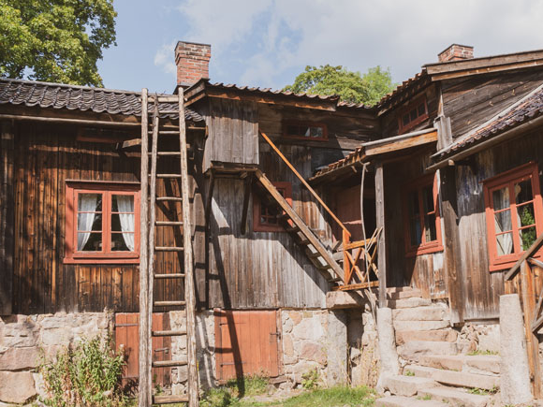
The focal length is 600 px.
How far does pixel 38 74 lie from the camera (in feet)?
63.9

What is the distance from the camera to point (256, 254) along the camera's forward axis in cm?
1255

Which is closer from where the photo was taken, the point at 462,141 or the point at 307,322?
the point at 462,141

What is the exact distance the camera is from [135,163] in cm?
1171

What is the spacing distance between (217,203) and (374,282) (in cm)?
362

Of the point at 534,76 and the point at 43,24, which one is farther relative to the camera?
the point at 43,24

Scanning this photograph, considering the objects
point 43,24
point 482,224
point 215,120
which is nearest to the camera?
point 482,224

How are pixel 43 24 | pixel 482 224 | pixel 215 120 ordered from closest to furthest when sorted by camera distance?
pixel 482 224 < pixel 215 120 < pixel 43 24

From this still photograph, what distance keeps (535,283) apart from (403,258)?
4417 mm

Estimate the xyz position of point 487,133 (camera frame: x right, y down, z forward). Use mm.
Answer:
(3283, -1066, 9027)

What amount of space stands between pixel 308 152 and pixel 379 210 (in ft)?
10.2

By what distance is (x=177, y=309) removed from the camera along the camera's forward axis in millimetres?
11530

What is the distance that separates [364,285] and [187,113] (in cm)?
491

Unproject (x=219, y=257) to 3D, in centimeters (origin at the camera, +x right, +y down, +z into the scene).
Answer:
(-106, 112, 1220)

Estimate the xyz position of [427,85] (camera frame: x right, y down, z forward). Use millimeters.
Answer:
(3074, -2321, 11763)

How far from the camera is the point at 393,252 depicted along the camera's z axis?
42.8 feet

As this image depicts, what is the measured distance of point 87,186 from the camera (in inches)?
450

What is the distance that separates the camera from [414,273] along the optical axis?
40.5 ft

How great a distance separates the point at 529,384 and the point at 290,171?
23.6ft

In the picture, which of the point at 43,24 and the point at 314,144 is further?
the point at 43,24

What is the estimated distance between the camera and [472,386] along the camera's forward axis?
831cm

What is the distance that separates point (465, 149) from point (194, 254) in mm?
5560

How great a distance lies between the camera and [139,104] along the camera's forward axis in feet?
40.1
